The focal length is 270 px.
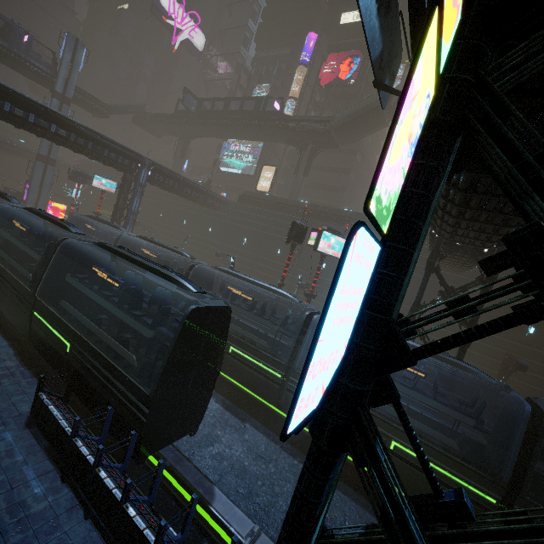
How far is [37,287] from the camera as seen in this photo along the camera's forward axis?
11.5 metres

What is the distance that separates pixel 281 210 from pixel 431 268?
2325cm

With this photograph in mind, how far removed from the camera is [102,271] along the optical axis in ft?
31.1

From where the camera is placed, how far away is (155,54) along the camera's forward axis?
76.9m

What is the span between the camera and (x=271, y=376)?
1313 cm

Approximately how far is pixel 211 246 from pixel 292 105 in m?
29.8

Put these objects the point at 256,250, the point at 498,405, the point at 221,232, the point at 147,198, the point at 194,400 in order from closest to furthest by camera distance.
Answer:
the point at 194,400, the point at 498,405, the point at 256,250, the point at 221,232, the point at 147,198

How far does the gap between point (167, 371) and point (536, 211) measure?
316 inches

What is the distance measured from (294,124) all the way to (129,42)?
79.5 m

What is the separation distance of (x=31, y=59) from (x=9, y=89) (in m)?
26.9

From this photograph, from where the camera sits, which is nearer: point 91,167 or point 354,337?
point 354,337

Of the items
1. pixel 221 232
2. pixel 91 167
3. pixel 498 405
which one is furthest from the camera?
pixel 91 167

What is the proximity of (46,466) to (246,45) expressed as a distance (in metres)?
80.0

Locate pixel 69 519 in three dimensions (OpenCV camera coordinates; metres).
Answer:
(-4.46, 5.45, 5.98)

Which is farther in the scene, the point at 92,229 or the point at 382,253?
the point at 92,229

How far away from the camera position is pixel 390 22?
7.93 metres

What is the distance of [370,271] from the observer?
6.99 ft

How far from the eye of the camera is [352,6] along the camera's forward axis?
1720 inches

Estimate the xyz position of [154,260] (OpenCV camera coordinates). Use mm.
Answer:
(-9008, -878, 20812)

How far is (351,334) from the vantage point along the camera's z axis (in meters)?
2.24

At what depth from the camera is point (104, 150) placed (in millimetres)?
24406

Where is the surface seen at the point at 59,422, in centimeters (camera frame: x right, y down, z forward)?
(-583, 412, 748)

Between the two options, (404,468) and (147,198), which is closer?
(404,468)
